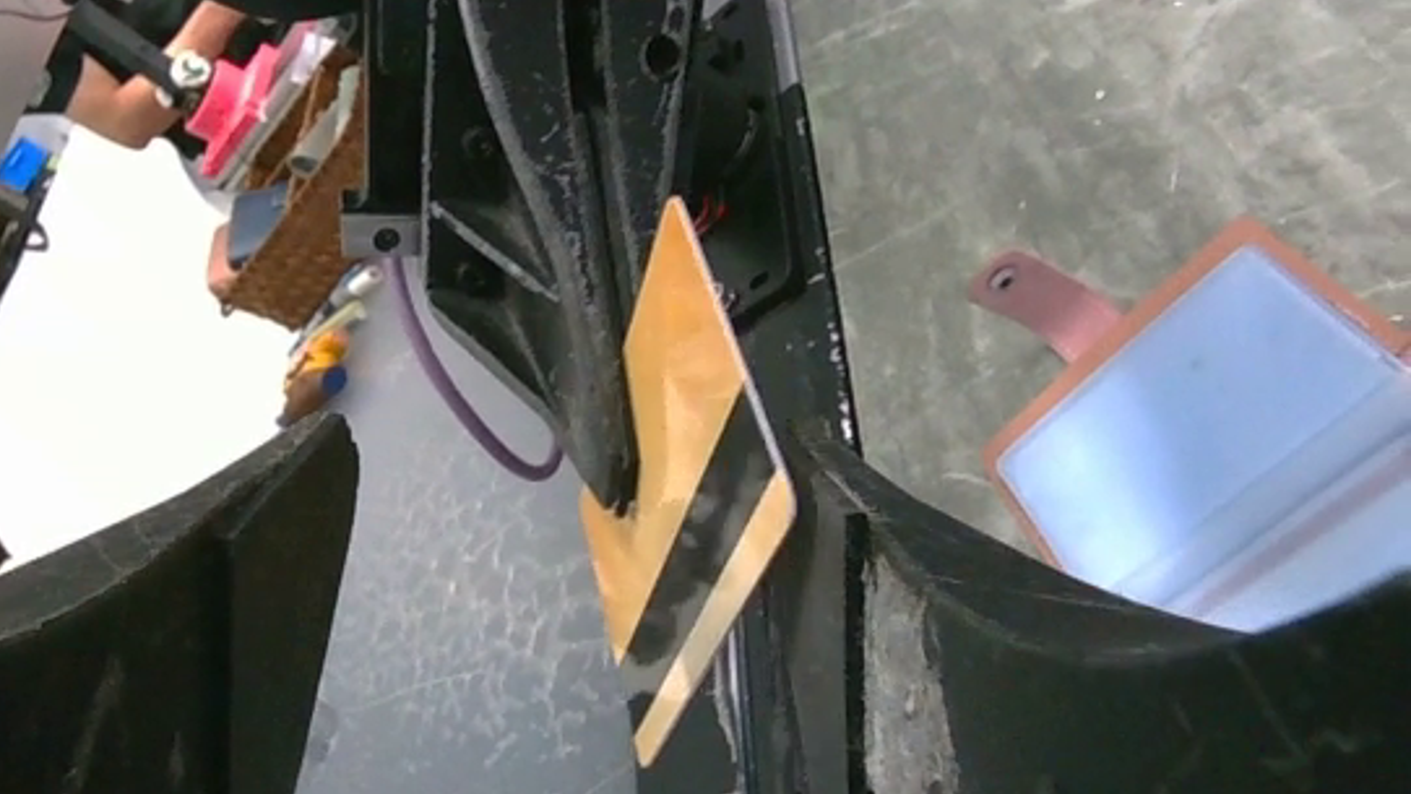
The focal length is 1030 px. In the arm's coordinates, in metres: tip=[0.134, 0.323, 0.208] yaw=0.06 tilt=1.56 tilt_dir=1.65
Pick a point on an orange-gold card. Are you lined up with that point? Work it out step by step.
Orange-gold card: pixel (696, 472)
Spot straight below the gripper: (653, 457)
Gap right in the image ≈ 0.011 m
Gap up in the image ≈ -0.009 m
Image right, in the arm's axes = (cos(yaw), sin(yaw)) = (cos(0.06), sin(0.06)) = (0.998, 0.060)
Image up, in the arm's axes = (-sin(yaw), cos(yaw)) = (-0.060, 0.998)
Move = gap right × image right + gap up × image up = 0.011 × (0.998, 0.060) + (-0.009) × (-0.060, 0.998) = (0.012, -0.008) m
New position = tip + move = (0.134, 0.323) + (0.012, -0.008) = (0.146, 0.315) m
Length of the move = √(0.012² + (-0.008)²) = 0.014 m
Lined up (within 0.02 m)? 0.014 < 0.02, so yes
